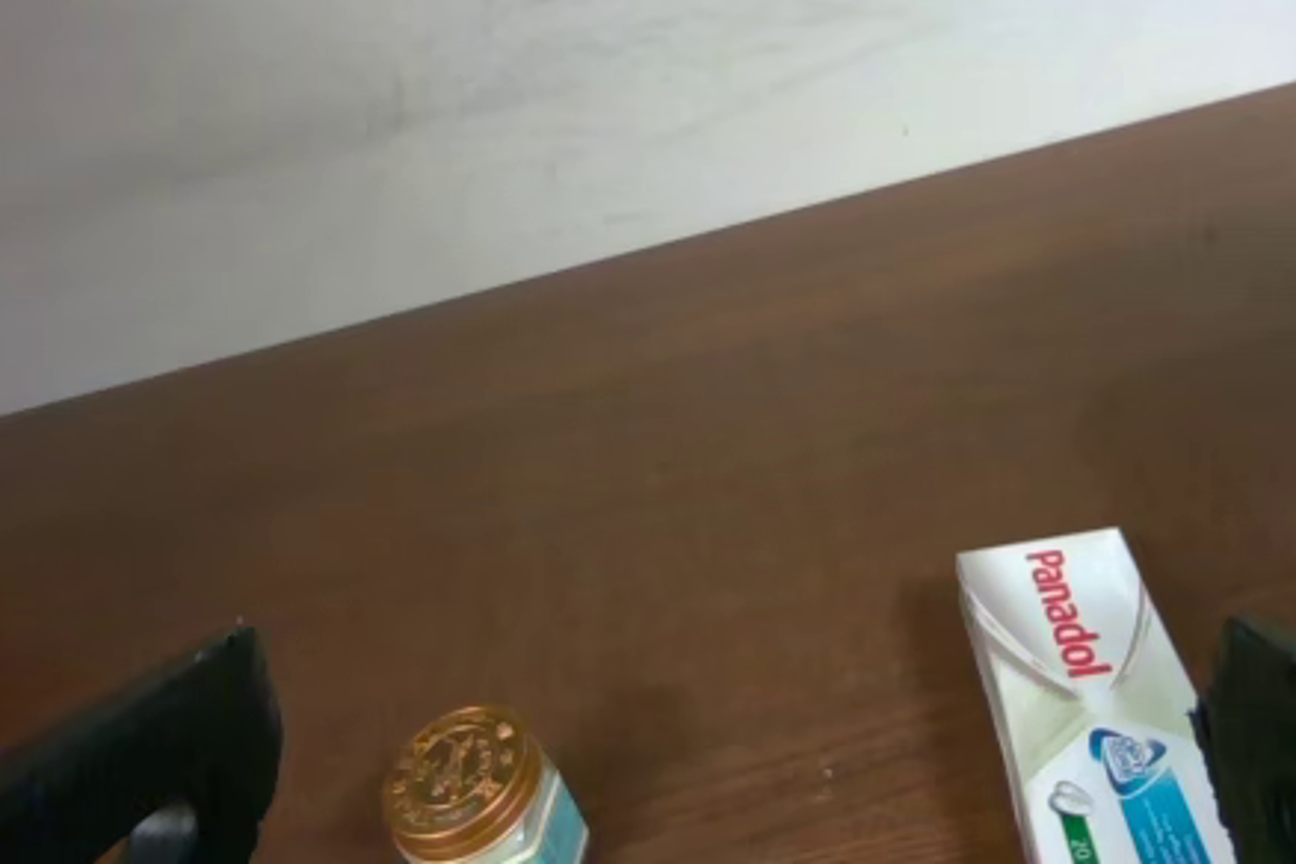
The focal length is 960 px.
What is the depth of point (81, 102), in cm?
57.1
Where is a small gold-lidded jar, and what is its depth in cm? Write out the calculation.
Pixel: (480, 806)
Endpoints: (386, 785), (563, 785)
Apparent size = 563 − 386 = 177 px
True size ≈ 4.5 cm
Distance = focal length × true size ÷ apparent size = 960 × 4.5 ÷ 177 = 24.4 cm
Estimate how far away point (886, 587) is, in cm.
33.4
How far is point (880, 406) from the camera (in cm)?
42.6
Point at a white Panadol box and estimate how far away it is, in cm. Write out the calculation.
Pixel: (1084, 676)
Endpoints: (999, 733), (1191, 684)
Apparent size = √((1191 − 999)² + (733 − 684)²) = 198 px
True size ≈ 5.1 cm
Distance = focal length × true size ÷ apparent size = 960 × 5.1 ÷ 198 = 24.7 cm
